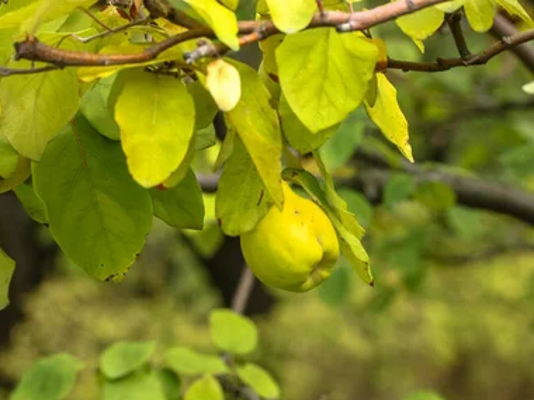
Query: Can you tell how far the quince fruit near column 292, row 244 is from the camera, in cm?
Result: 98
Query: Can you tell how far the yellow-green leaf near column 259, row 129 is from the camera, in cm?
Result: 91
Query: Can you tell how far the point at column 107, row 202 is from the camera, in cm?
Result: 100
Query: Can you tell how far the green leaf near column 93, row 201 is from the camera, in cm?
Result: 100
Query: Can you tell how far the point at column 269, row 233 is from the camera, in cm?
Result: 99
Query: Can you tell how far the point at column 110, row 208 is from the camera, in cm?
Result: 100
